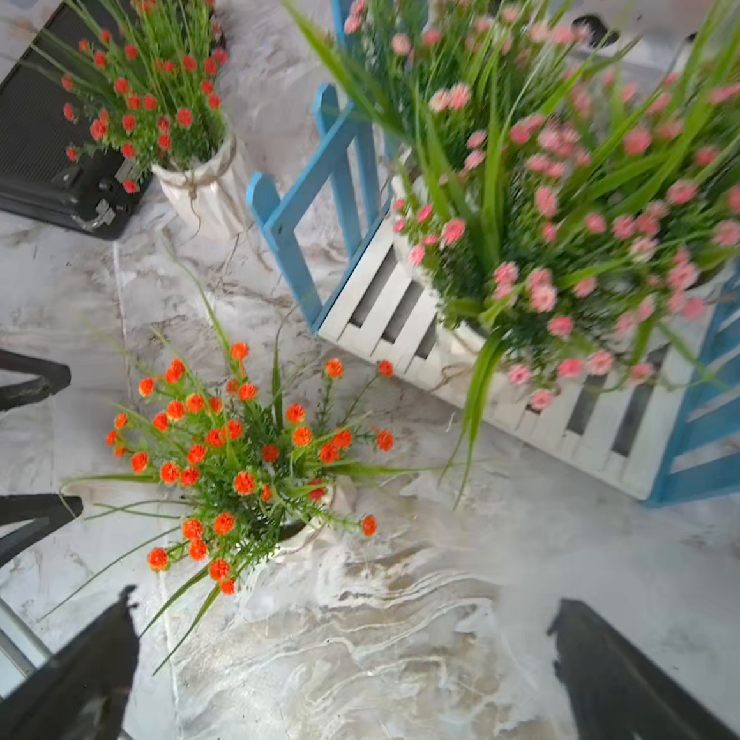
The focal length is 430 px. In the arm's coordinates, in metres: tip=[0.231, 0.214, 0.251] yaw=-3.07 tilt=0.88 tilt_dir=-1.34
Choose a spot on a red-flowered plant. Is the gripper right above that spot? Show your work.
Red-flowered plant: at (137, 75)
Spot straight below the gripper: (411, 590)
Error right in the picture ~ -0.175 m
Error up in the picture ~ 0.325 m
Picture right, in the arm's axes = (cos(yaw), sin(yaw)) = (cos(-3.07), sin(-3.07)) = (-0.997, -0.072)
Picture up, in the arm's axes = (-sin(yaw), cos(yaw)) = (0.072, -0.997)
Move = error right * picture right + error up * picture up = -0.175 * (-0.997, -0.072) + 0.325 * (0.072, -0.997) = (0.198, -0.311) m
Goal = tip + move = (0.231, 0.214) + (0.198, -0.311) = (0.429, -0.097) m
Length of the move = sqrt(0.198**2 + (-0.311)**2) = 0.369 m
Lined up (within 0.02 m)? 0.369 >= 0.02, so no
